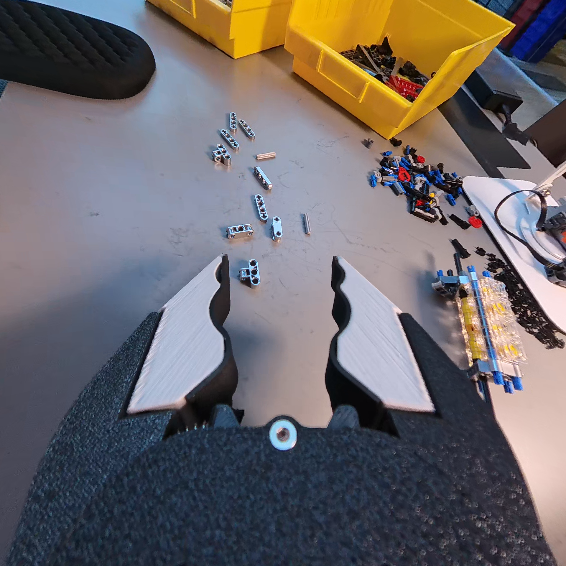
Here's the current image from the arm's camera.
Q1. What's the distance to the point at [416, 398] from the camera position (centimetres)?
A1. 6.3 cm.

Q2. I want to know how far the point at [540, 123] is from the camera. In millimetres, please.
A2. 1478 mm.

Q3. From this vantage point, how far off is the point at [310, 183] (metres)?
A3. 0.261 m.

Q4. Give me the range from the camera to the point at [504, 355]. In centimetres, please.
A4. 16.5 cm.

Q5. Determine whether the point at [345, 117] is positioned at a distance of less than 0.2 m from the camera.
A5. No.

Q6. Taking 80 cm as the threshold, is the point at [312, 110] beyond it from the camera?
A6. No.

